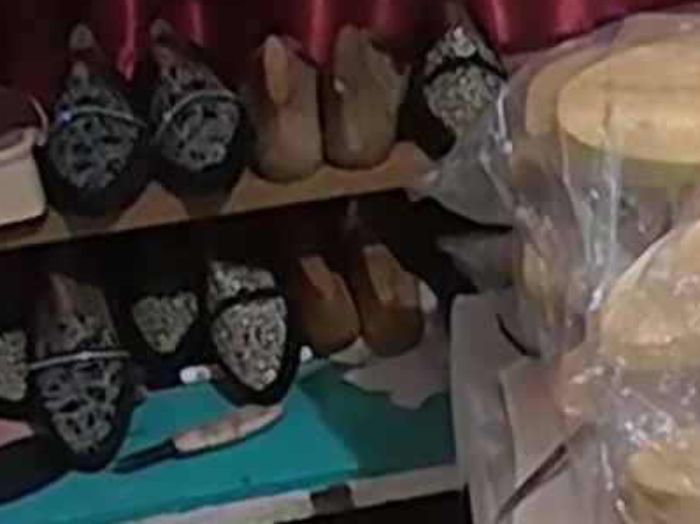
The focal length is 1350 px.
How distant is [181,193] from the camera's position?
112.3 cm

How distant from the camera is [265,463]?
1.17 metres

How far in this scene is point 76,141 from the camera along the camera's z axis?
112.8 cm

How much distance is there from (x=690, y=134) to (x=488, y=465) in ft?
0.96

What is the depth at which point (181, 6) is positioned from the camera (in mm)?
1364

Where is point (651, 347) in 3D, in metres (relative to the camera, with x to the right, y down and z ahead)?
(0.140, 0.040, 0.613)

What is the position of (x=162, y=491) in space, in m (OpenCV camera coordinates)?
(-0.157, 0.193, 1.137)

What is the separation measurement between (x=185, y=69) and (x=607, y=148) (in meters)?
0.55

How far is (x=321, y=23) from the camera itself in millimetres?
1364

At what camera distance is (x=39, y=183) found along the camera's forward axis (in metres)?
1.13

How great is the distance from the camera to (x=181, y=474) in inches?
45.02

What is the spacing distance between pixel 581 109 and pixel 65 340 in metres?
0.60

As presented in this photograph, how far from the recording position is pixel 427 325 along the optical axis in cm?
125.1

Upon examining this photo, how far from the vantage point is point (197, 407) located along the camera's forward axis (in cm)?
126.0

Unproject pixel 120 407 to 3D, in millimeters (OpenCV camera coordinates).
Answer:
(-198, 127, 1185)

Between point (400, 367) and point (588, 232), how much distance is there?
0.58m
